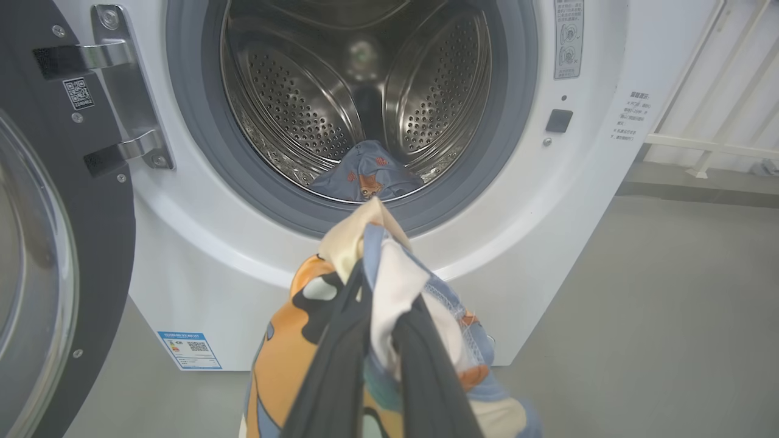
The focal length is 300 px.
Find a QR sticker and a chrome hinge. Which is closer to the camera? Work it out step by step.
QR sticker: at (78, 93), depth ≈ 18.3 cm
Chrome hinge: at (121, 92), depth ≈ 22.5 cm
Comparison: 18.3 < 22.5
Closer to the camera: QR sticker
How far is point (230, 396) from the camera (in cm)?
46.1
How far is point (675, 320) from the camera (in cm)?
63.7
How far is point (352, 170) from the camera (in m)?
0.529
